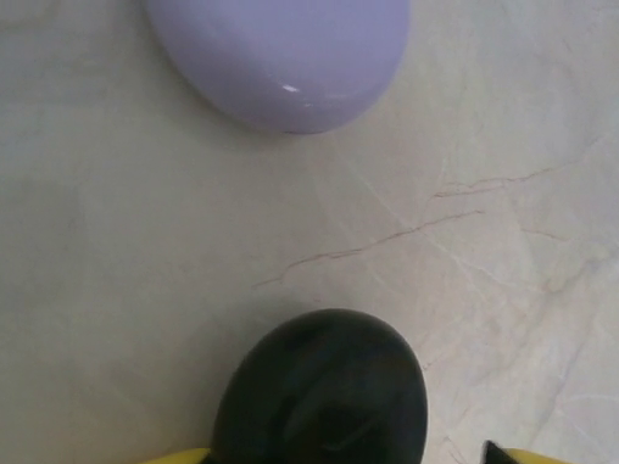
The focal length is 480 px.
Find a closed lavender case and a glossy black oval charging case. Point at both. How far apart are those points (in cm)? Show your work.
Closed lavender case: at (280, 55), depth ~ 7.7 cm
Glossy black oval charging case: at (319, 439), depth ~ 8.0 cm
Difference across the image ~ 6.3 cm
Depth difference = 8.0 - 7.7 = 0.3 cm
Straight-line distance = sqrt(difference across the image**2 + depth difference**2) = sqrt(6.3**2 + 0.3**2) = 6.3 cm
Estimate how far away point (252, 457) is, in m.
0.08
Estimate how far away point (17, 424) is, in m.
0.07
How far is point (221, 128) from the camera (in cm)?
9.0
